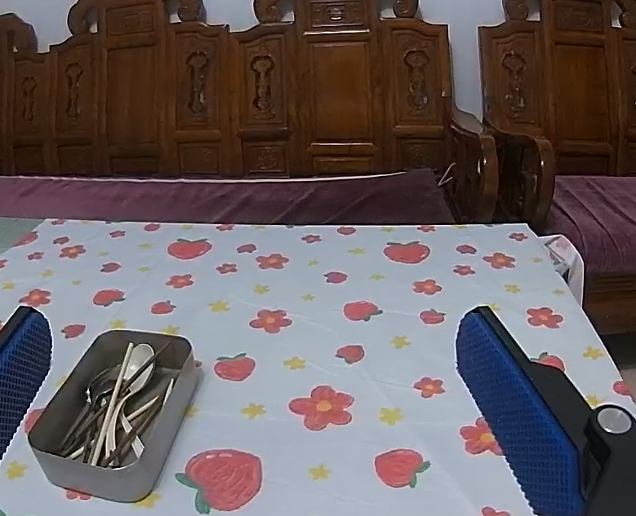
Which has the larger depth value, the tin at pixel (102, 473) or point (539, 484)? The tin at pixel (102, 473)
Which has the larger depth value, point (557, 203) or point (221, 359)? Point (557, 203)
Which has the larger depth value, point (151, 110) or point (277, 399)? Point (151, 110)
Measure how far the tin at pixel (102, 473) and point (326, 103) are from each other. Roughly 132.7 cm
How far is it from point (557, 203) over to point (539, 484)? Roughly 128.0 cm
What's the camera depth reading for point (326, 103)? Roughly 151.2 cm
